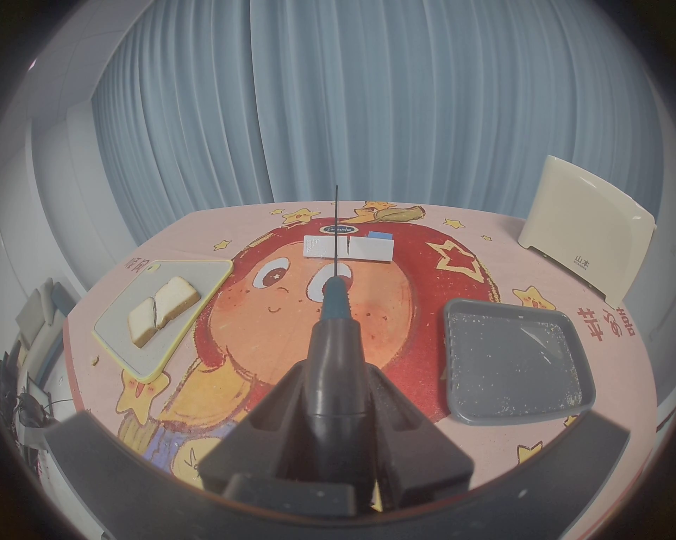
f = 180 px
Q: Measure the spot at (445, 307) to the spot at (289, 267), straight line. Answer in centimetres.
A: approximately 18.3 cm
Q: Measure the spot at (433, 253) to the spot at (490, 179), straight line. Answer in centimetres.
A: approximately 84.9 cm
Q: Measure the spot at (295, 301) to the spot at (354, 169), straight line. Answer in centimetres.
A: approximately 81.5 cm
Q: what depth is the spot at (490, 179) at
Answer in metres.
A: approximately 0.660 m
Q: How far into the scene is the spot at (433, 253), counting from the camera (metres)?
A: approximately 0.231 m
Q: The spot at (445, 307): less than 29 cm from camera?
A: yes
